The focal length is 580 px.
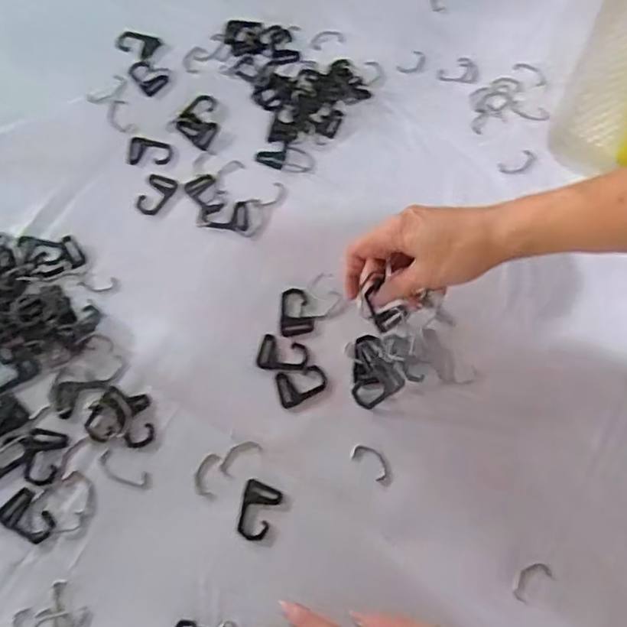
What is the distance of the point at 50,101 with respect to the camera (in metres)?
0.57

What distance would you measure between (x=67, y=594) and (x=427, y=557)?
0.27 metres

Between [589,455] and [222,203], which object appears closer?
[589,455]

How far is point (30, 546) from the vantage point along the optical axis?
428 millimetres

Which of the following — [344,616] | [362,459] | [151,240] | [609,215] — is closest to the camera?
[609,215]

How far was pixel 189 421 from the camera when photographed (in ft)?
1.52

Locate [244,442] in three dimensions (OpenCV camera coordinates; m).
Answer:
(-0.055, 0.102, 0.458)

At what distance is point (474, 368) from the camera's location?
48.5 cm

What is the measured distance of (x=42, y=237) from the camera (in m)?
0.51

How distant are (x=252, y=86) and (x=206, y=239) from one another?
6.93 inches

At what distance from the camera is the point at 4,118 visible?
0.57m

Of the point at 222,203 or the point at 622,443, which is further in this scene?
the point at 222,203

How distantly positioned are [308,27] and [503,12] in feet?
0.70

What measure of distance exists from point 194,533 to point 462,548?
204 millimetres

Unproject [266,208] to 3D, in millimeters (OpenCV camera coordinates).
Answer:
(-43, -97, 530)

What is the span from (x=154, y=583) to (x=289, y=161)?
37.6 cm

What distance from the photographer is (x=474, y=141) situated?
0.57 metres

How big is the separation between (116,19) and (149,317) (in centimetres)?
34.1

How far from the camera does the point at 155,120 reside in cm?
56.2

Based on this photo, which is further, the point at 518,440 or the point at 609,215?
the point at 518,440

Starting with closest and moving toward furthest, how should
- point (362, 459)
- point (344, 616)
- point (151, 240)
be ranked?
point (344, 616) < point (362, 459) < point (151, 240)

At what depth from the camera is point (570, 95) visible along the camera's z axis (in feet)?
1.93

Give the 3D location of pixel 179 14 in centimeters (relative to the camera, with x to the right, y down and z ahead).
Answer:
(-14.3, -31.8, 61.4)
